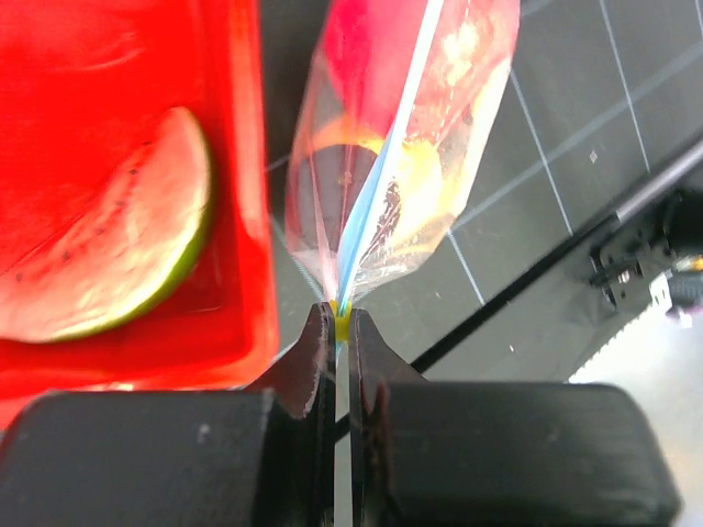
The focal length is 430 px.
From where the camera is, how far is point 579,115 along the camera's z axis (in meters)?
0.354

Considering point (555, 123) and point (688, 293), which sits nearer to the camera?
point (555, 123)

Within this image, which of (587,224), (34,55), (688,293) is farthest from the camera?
(688,293)

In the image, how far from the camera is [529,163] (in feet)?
1.132

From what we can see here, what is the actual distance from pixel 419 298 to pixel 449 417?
300mm

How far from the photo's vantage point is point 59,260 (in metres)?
0.220

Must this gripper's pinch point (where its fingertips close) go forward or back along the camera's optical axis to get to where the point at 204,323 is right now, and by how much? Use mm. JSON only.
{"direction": "forward", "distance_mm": 96}

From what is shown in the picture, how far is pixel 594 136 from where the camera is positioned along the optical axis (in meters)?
0.365

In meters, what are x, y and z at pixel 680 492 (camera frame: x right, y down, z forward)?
(0.023, 0.016, 0.030)

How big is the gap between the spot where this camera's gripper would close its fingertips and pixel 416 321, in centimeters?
19.2

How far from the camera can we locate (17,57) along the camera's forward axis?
217mm

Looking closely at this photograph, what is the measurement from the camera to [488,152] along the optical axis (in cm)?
32.9

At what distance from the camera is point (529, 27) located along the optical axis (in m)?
0.323

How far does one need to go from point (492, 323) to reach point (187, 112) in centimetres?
27.3

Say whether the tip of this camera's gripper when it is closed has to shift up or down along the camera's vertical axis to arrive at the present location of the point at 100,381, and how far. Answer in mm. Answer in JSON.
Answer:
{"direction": "down", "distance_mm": 34}

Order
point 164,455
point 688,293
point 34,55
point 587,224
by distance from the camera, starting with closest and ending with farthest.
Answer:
point 164,455 → point 34,55 → point 587,224 → point 688,293

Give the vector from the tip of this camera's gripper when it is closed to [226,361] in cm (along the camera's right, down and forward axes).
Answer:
(-5.7, 2.8, 5.7)

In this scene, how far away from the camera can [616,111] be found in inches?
14.49

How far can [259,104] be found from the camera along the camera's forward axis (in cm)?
19.1

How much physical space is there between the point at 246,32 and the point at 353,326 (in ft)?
0.457

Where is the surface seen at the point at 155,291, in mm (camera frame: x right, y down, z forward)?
(-99, 13, 217)

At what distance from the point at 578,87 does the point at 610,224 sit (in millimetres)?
123

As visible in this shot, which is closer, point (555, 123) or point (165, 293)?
point (165, 293)

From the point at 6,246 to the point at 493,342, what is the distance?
33.8 cm

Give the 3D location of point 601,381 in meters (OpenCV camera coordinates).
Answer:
(0.240, 0.112, 0.413)

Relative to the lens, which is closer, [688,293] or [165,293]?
[165,293]

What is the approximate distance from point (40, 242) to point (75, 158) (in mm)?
49
